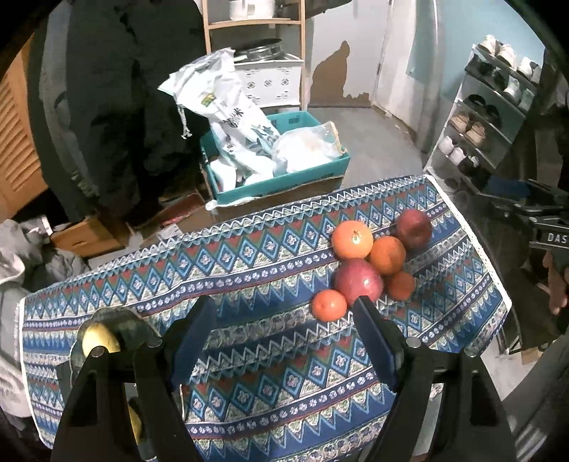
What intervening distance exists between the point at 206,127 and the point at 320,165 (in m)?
0.326

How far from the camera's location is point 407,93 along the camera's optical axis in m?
1.169

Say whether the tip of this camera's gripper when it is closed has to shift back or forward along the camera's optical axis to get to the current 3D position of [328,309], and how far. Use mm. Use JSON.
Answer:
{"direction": "forward", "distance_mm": 140}

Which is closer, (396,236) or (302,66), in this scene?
(396,236)

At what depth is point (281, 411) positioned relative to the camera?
214 millimetres

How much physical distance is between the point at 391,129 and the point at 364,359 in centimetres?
162.1

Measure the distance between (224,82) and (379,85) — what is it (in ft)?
5.134

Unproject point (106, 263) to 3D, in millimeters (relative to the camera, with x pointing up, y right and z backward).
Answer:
(-46, -332, -310)

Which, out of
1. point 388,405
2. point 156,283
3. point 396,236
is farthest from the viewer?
point 396,236

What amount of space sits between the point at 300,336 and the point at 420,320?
0.202 meters

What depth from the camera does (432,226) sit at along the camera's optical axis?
0.389 metres

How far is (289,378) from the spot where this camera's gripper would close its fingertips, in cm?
18.8

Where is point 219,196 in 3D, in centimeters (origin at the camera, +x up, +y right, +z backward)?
(9.1, -13.5, -44.4)

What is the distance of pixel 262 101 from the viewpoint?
589 mm

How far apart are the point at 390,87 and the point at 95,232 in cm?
205.4

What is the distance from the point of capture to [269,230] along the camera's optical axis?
0.358m

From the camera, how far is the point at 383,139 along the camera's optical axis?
1241 millimetres

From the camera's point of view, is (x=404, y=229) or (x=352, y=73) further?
(x=352, y=73)

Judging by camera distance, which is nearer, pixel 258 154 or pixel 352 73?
pixel 258 154

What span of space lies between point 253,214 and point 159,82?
14.71 inches

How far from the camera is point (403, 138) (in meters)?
1.279

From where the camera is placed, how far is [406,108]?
4.110ft

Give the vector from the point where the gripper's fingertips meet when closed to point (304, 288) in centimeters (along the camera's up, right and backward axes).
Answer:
(-3.9, 3.4, -19.5)

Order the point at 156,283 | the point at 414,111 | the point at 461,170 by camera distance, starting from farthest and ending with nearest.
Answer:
the point at 414,111 > the point at 461,170 > the point at 156,283

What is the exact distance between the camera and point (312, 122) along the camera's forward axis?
600 millimetres

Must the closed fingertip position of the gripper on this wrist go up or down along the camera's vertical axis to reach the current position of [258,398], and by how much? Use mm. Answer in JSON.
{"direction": "down", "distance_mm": 165}

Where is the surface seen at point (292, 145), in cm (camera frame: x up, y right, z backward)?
(23.1, 2.2, -50.0)
